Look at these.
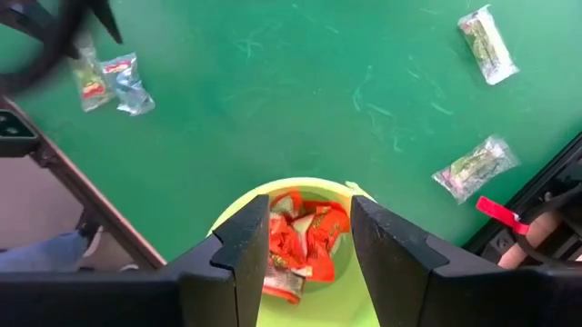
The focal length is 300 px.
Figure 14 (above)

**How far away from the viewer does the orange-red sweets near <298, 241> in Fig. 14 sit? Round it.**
The orange-red sweets near <298, 241> in Fig. 14 has a depth from the camera of 27cm.

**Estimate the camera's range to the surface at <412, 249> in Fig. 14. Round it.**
From the lens, the surface at <412, 249> in Fig. 14 is about 7cm away.

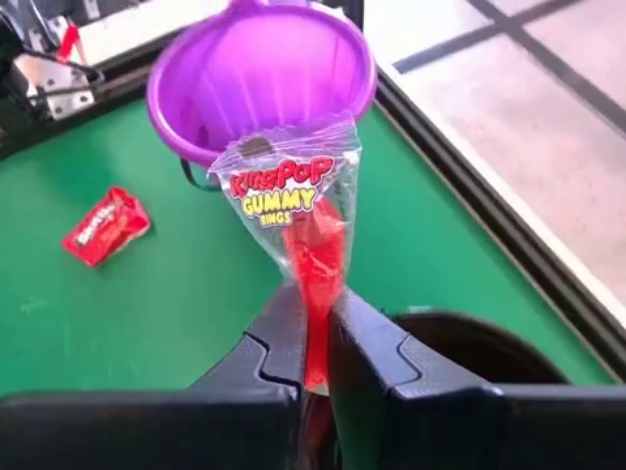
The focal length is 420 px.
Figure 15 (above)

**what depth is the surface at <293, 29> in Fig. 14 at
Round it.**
Relative to the camera, the surface at <293, 29> in Fig. 14 sits at a depth of 32cm.

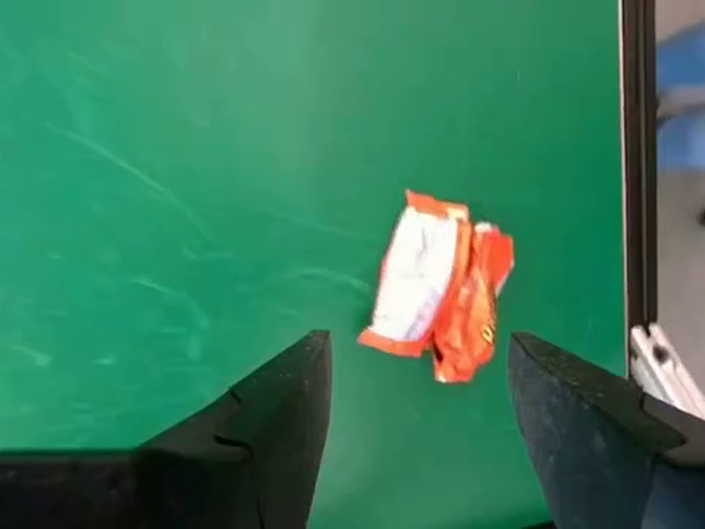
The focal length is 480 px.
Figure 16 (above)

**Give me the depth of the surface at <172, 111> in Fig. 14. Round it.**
Looking through the camera, the surface at <172, 111> in Fig. 14 is about 32cm away.

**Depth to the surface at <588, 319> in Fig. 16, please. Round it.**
Seen from the camera, the surface at <588, 319> in Fig. 16 lies at a depth of 26cm.

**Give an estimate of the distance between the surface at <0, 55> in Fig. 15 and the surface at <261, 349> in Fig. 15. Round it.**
The estimated distance from the surface at <261, 349> in Fig. 15 to the surface at <0, 55> in Fig. 15 is 47cm.

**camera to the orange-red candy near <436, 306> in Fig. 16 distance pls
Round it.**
The orange-red candy near <436, 306> in Fig. 16 has a depth from the camera of 22cm.

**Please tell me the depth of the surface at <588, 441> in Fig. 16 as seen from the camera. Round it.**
Measured from the camera, the surface at <588, 441> in Fig. 16 is 7cm away.

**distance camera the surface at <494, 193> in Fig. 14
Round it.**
The surface at <494, 193> in Fig. 14 has a depth from the camera of 31cm.

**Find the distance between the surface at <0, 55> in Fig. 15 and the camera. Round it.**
The surface at <0, 55> in Fig. 15 sits 39cm from the camera.

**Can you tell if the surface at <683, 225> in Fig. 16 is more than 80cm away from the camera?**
yes

